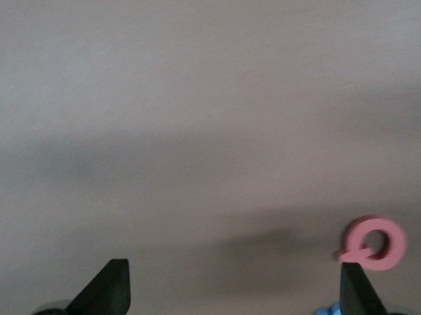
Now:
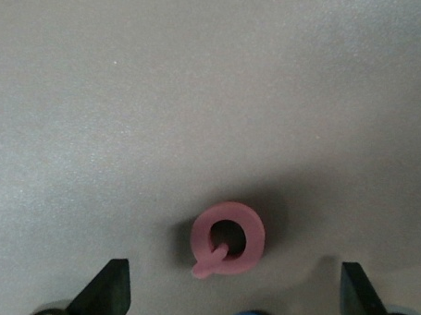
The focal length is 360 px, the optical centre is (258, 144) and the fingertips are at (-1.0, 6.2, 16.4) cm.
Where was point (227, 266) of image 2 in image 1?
[369, 263]
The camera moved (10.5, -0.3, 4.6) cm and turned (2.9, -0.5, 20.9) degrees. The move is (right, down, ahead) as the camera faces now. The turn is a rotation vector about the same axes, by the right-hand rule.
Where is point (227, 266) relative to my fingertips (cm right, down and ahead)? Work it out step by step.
Same point in image 1: (369, 263)
Lens distortion: small
Corrected for the turn = (369, 263) rotated by (-2.9, 0.5, -20.9) degrees = (413, 234)
Parallax in x = 413 − 227 = 186 px
Pixels from centre = 413 − 258 = 155 px
Depth = (focal length × move right − pixels from centre × move ahead) / parallax = (360 × 10.5 − 155 × 4.6) / 186 = (3780 − 713) / 186 = 3067 / 186 = 16.5 cm
Right of the camera = (x − centre x) × depth / focal length = (227 − 258) × 16.5 / 360 = -1.4 cm
Down from the camera = (y − centre y) × depth / focal length = (266 − 144) × 16.5 / 360 = 5.6 cm
From the fingertips = (right, down, depth) − fingertips = (-1.4, 5.6, 16.5) − (-1.0, 6.2, 16.4) = (-0.4, -0.6, 0.1) cm
If I closed now, would that point be between the fingertips? yes
